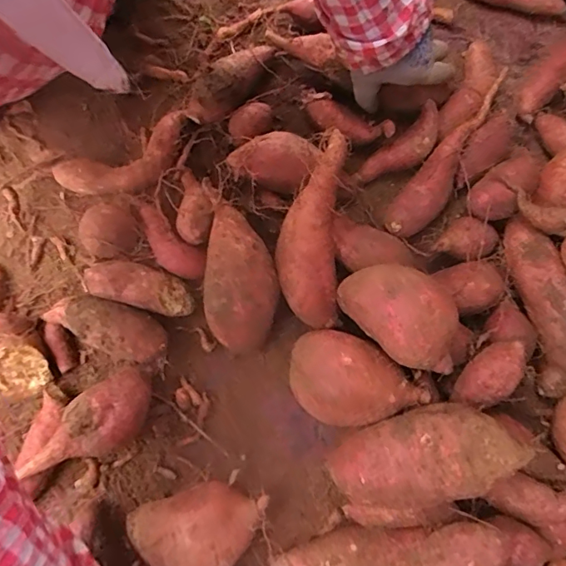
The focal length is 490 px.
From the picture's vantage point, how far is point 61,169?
54.4 centimetres

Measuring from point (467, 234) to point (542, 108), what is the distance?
20.6 centimetres

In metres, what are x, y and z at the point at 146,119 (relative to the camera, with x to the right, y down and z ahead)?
(-0.156, -0.191, 0.567)

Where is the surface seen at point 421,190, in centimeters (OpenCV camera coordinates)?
(15.2, -10.3, 52.4)

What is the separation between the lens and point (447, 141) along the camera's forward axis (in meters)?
0.519

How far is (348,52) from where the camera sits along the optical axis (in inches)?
17.63

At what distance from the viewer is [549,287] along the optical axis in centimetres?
50.1

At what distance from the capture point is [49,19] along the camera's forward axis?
21.2 cm

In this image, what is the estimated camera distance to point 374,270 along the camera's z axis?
18.78 inches

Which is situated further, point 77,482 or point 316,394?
point 77,482

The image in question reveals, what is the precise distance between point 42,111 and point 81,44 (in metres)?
0.400

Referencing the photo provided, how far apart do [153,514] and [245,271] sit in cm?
24.9

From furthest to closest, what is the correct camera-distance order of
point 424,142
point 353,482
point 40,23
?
point 424,142, point 353,482, point 40,23

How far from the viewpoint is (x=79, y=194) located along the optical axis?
1.829ft

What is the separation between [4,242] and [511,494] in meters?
0.595

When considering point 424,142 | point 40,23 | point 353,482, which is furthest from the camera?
point 424,142

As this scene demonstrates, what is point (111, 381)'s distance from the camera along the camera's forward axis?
1.704 feet

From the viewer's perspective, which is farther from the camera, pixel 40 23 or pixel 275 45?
pixel 275 45

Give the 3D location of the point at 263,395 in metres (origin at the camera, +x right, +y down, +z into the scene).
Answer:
(-0.020, 0.122, 0.566)

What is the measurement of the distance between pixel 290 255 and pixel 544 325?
0.902ft

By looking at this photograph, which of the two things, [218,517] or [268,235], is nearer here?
[218,517]

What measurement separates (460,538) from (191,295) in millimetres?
349

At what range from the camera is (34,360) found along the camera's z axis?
0.531 m
